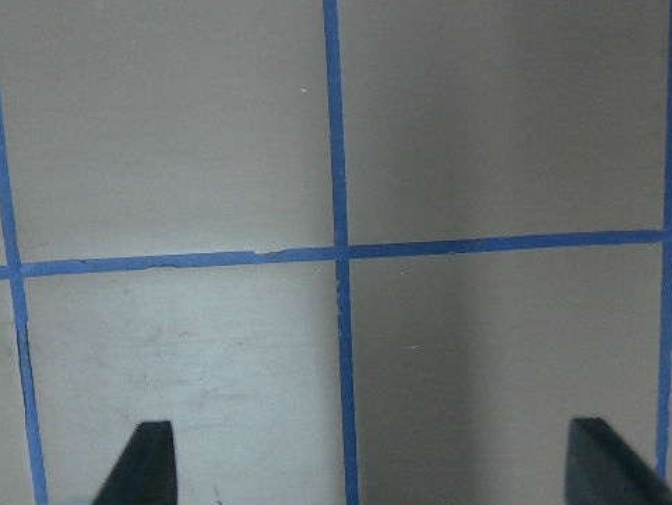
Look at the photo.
Find the distance between the spot at pixel (270, 452) and the camera. Report lengths in cm. Number only.
=> 50.4
Is the spot at pixel (10, 333) nearer than 20 cm to the camera or not?
=> no
distance the spot at pixel (10, 333) and the spot at pixel (495, 453)
Report lengths in cm. Number only.
=> 38.3
Work out how far the spot at pixel (584, 365) is from the camera's viewpoint. Report lengths in cm. Number only.
=> 50.0
How much distance lies between the spot at pixel (544, 153) and the spot at pixel (584, 365), point to point? Report lengths in cm. Number only.
=> 16.4
What's the length of the vector from the spot at pixel (270, 452) to the spot at pixel (338, 295)? Report lengths in cm. Number only.
=> 13.5
